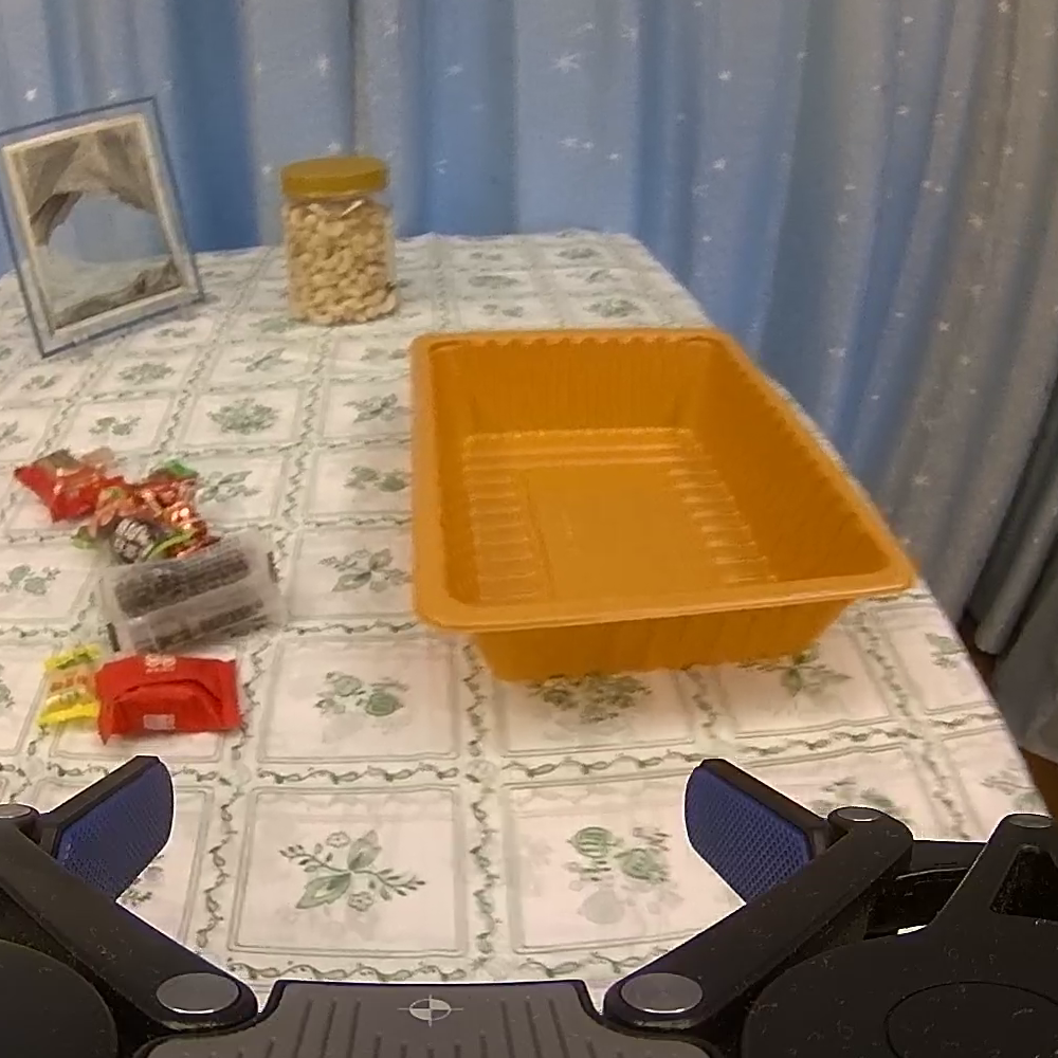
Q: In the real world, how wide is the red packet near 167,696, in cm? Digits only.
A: 3.4
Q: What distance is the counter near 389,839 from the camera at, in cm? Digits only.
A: 29.2
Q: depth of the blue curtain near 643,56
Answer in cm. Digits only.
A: 75.5
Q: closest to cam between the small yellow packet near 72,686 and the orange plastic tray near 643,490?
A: small yellow packet
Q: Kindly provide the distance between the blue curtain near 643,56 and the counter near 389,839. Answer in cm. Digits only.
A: 88.4
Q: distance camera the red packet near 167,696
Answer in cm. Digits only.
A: 32.6
